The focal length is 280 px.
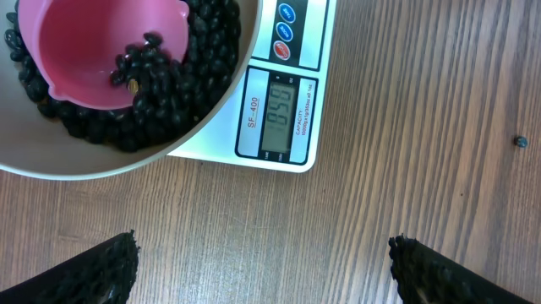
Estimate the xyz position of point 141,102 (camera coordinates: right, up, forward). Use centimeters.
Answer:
(-7.8, 3.0, 16.4)

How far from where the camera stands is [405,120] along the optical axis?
22.6 cm

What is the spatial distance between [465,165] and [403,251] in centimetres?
18.0

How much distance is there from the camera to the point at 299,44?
0.675 feet

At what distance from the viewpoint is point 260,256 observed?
0.221 metres

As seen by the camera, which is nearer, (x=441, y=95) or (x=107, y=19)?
(x=107, y=19)

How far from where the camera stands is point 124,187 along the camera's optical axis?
216 mm

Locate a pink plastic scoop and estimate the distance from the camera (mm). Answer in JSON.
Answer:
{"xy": [101, 42], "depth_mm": 164}

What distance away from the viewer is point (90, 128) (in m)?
0.164

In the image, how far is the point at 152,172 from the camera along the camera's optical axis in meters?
0.217

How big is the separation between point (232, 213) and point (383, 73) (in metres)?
0.168

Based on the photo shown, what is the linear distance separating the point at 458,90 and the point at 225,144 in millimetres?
198

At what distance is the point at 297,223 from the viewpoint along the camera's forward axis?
0.728 feet

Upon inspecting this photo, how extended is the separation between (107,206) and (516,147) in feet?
1.123

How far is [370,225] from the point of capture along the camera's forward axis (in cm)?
22.5

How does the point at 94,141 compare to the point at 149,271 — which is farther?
the point at 149,271

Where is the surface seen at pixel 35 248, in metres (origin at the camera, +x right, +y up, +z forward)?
(-0.187, -0.076, 0.214)

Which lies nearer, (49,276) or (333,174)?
(49,276)
